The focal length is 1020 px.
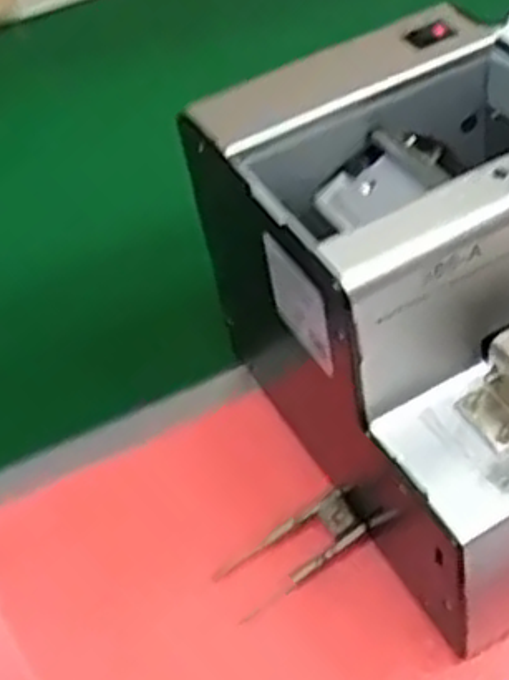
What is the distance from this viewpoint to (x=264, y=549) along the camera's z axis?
1.327 ft

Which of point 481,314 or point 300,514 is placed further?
point 300,514

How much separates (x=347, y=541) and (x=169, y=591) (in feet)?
0.23

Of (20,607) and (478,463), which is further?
(20,607)

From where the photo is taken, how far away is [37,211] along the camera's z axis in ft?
2.63

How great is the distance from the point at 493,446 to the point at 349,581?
8.9 cm

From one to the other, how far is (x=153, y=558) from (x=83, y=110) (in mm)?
465

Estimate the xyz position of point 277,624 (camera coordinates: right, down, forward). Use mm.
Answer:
(9, 103, 385)

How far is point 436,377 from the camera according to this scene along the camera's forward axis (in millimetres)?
349

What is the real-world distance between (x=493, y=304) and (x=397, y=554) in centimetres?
10.4

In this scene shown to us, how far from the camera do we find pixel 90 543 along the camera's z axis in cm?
40.8

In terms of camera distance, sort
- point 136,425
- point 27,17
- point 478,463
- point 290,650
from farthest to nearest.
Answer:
point 27,17 → point 136,425 → point 290,650 → point 478,463

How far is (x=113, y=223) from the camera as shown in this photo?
81.6 centimetres

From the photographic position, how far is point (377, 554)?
0.40 meters

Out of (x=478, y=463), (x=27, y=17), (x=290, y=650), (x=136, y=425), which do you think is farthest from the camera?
(x=27, y=17)

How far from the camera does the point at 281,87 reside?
1.231 ft

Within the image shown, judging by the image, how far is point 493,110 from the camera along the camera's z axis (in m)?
0.40

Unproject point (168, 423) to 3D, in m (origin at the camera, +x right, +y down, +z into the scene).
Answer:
(-0.037, 0.035, 0.449)

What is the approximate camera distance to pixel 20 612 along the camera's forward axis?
0.39 metres

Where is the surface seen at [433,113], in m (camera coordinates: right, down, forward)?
(0.071, -0.090, 0.398)

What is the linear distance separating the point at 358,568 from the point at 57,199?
19.30 inches
